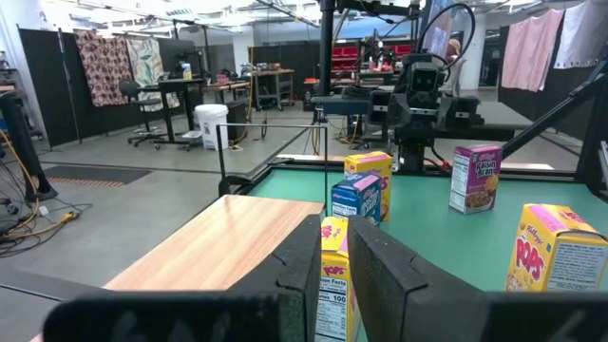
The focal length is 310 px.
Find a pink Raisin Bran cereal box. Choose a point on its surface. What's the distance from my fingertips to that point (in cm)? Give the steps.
Where the fingertips would meet: pixel (335, 227), depth ~ 11.0 cm
Pink Raisin Bran cereal box: pixel (476, 167), depth ~ 54.5 cm
Ahead = object depth - fingertip depth = 54.5 - 11.0 = 43.5 cm
Right of the fingertips ~ 29.2 cm
Down from the fingertips ~ -3.0 cm
Straight-line distance = sqrt(ahead**2 + right**2 + down**2) = sqrt(43.5**2 + 29.2**2 + (-3.0)**2) = 52.5 cm
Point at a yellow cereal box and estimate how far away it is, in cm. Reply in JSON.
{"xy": [560, 250], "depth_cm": 27.1}
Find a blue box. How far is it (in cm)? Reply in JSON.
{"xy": [355, 193], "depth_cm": 38.3}
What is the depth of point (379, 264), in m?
0.071
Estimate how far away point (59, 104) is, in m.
4.494
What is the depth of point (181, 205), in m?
2.638
